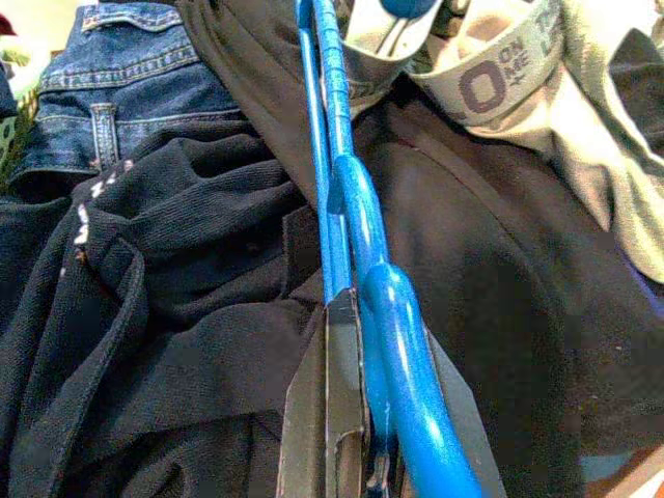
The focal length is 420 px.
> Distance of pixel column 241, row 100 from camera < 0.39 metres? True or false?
true
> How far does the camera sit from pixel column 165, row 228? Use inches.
about 6.8 inches
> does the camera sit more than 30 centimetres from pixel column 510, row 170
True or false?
false
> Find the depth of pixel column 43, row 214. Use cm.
about 23.8 centimetres
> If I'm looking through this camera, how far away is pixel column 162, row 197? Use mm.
about 187 millimetres
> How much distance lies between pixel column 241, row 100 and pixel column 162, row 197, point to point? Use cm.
about 7.8 centimetres
